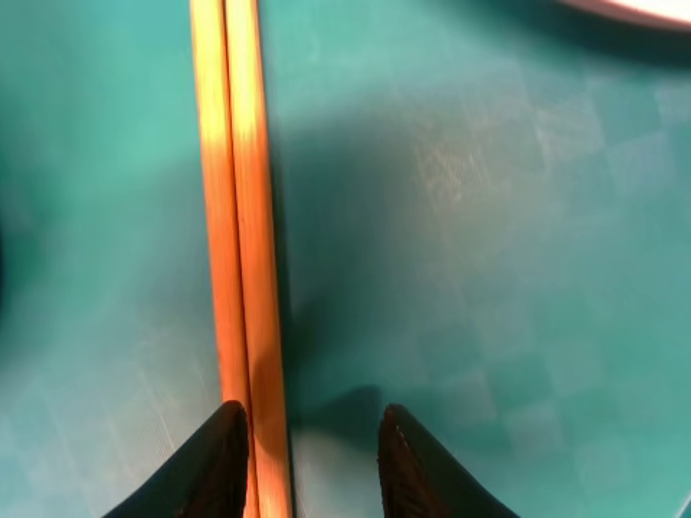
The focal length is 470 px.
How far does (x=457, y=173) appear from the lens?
0.102 meters

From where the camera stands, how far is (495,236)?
0.341 ft

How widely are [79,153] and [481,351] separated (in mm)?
101

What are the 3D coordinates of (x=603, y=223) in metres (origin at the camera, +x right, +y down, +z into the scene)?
(0.055, -0.008, 0.103)

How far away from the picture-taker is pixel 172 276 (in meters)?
0.104

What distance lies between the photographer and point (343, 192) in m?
0.103

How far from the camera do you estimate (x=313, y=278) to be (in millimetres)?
105

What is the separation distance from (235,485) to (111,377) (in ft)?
0.142

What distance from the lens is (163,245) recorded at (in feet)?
0.339

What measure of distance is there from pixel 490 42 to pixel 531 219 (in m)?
0.038

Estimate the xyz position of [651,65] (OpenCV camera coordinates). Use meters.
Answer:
(0.063, -0.040, 0.100)

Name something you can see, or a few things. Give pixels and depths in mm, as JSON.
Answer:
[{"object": "chopsticks", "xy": [236, 216], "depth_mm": 102}]

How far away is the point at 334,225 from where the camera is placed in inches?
4.07

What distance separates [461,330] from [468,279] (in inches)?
0.45

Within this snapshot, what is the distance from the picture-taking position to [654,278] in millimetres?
105
